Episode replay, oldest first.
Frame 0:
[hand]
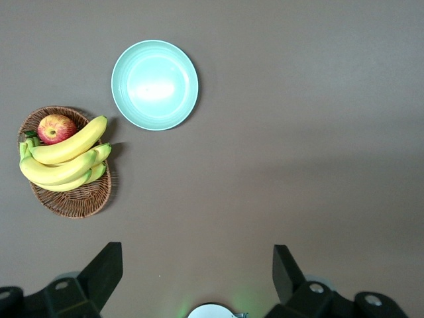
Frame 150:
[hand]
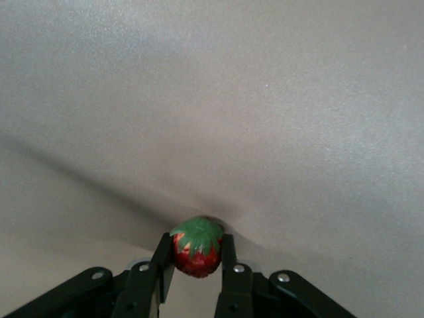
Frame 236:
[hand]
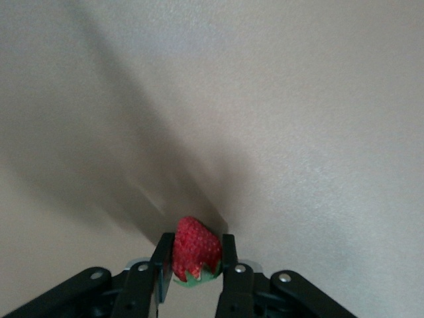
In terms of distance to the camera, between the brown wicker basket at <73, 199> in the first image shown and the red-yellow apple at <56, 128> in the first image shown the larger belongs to the brown wicker basket.
